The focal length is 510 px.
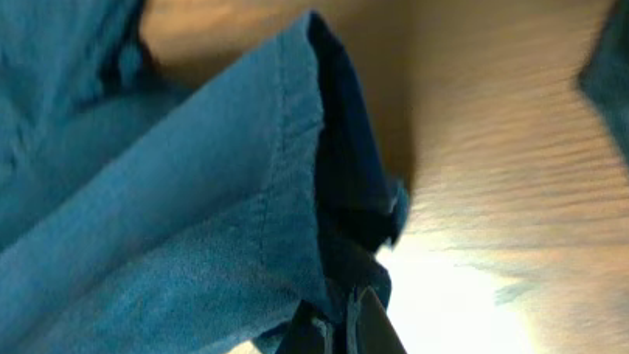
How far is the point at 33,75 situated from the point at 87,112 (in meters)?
0.056

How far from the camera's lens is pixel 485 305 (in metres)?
0.281

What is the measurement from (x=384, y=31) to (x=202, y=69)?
12.4 cm

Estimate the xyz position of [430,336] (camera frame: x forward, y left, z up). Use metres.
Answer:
(0.293, -0.067, -0.091)

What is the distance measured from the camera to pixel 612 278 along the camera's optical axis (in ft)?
0.843

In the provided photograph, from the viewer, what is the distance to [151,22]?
0.345 meters

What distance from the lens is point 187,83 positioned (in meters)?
0.339

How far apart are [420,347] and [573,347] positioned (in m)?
0.082

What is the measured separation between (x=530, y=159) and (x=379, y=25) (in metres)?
0.114

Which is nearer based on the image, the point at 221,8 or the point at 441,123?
the point at 441,123

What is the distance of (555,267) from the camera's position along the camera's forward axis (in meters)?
0.266

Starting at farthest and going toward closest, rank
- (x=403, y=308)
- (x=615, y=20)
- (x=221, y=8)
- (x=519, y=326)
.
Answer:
1. (x=221, y=8)
2. (x=403, y=308)
3. (x=519, y=326)
4. (x=615, y=20)

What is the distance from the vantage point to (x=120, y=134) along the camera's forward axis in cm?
34.5

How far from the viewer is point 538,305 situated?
271mm

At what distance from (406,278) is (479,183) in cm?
6.9

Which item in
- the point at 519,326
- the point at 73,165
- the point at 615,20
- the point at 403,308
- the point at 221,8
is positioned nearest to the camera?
the point at 615,20

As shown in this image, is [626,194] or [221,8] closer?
[626,194]

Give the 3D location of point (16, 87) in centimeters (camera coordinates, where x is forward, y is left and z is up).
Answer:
(38.3, 22.4, 6.8)

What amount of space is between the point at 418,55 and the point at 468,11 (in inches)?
1.42

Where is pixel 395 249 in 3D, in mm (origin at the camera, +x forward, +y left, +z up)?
(296, -48, -42)

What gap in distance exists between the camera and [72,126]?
0.369m

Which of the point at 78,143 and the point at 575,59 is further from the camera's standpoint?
the point at 78,143

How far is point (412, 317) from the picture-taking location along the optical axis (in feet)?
0.971
